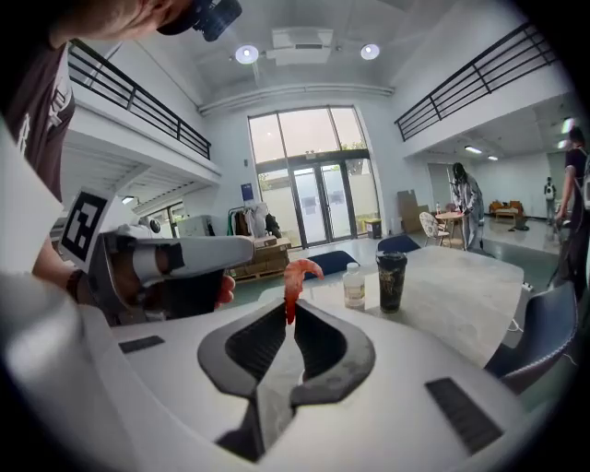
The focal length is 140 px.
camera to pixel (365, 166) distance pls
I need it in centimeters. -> 380.3 cm
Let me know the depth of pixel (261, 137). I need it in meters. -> 3.596 m
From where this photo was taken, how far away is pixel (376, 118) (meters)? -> 3.290 m
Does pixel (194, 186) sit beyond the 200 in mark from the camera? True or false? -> false
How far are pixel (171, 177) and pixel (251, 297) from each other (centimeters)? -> 340.8 cm
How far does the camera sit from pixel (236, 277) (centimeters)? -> 254.2 cm
